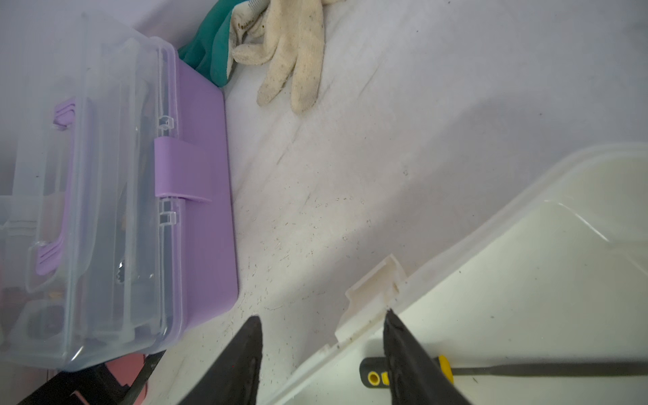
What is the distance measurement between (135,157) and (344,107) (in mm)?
186

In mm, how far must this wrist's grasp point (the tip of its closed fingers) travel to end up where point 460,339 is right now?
125

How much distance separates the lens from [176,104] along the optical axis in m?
0.216

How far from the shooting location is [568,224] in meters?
0.142

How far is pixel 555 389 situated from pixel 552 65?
0.195m

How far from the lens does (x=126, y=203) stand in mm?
178

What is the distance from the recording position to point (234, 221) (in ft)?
0.855

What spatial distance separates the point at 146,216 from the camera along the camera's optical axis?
0.595ft

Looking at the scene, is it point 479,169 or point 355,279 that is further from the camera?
point 355,279

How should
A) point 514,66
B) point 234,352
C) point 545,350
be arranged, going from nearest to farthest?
1. point 234,352
2. point 545,350
3. point 514,66

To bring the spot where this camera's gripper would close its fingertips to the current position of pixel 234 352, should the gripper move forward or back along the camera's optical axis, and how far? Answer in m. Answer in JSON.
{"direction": "back", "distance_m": 0.022}

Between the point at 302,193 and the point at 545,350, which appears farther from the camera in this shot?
the point at 302,193

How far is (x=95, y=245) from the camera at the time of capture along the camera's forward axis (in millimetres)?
158

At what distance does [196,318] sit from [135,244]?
0.242ft

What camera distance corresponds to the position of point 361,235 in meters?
0.197

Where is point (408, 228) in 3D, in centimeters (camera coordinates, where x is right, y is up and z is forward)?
(7.1, -2.2, 18.2)

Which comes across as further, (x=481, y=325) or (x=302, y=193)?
(x=302, y=193)

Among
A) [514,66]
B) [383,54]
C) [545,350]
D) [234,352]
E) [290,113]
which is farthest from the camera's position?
[290,113]

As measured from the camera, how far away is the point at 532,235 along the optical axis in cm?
14.9

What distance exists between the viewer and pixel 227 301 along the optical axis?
9.02 inches

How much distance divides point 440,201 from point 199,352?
294 mm

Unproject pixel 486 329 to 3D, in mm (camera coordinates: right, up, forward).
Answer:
(113, -83, 154)

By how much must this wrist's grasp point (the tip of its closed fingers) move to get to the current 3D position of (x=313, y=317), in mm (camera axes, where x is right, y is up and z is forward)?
(-7, -50, 111)

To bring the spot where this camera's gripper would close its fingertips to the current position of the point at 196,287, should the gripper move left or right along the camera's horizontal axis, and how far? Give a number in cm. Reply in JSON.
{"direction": "left", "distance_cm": 10.7}

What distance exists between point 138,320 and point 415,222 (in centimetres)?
21.6

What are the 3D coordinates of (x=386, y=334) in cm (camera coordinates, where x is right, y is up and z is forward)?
(2.7, -5.1, 9.1)

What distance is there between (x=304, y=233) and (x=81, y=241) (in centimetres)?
16.1
